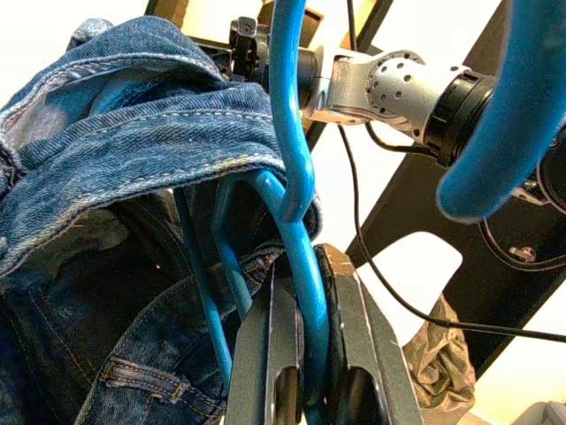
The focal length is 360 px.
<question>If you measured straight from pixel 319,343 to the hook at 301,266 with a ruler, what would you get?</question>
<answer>1.6 centimeters.</answer>
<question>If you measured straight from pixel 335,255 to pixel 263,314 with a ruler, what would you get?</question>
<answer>2.3 centimeters.</answer>
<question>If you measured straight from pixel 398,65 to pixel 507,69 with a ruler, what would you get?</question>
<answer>23.7 centimeters.</answer>
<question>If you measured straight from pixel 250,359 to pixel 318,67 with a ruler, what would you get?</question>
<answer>28.9 centimeters.</answer>
